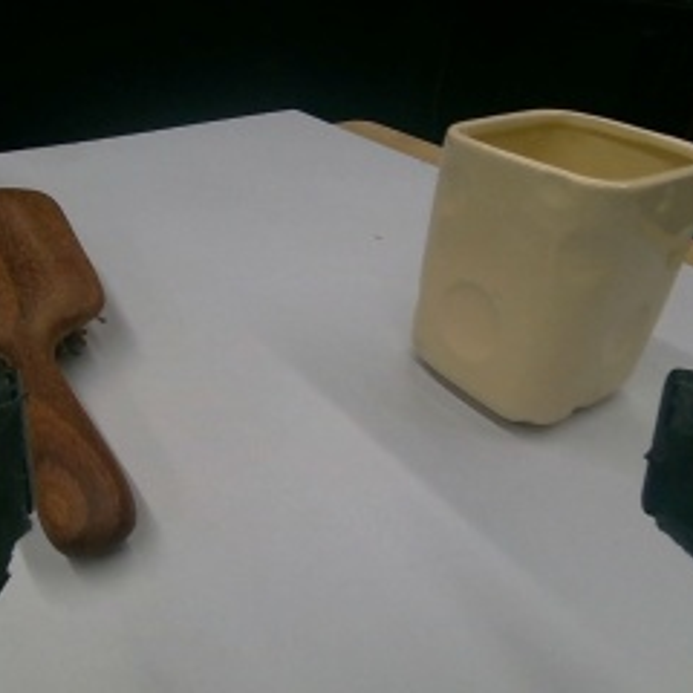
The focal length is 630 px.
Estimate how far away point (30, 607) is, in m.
0.193
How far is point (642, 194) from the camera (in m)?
0.205
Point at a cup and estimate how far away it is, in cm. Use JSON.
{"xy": [558, 261], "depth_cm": 21.8}
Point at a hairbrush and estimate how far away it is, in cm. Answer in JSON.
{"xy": [10, 290], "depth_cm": 27.1}
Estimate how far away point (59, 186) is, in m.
0.481
